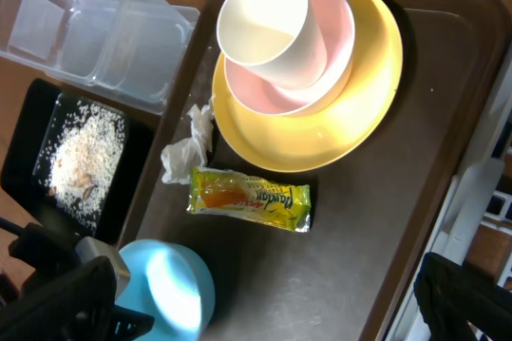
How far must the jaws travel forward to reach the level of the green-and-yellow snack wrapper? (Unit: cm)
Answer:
20.2
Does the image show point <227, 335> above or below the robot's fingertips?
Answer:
below
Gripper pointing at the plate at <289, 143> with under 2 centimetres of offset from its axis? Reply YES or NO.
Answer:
NO
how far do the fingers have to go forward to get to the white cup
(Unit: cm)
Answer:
18.2
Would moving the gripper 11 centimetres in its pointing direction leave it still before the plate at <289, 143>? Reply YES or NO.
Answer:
YES
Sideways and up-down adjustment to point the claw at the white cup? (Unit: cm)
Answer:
right 0.5 and up 7.1
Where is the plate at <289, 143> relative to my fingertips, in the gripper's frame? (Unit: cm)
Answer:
right 2.6, down 2.9 and forward 20.8
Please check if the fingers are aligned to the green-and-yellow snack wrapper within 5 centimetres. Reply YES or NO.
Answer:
NO
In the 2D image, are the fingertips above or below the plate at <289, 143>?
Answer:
below
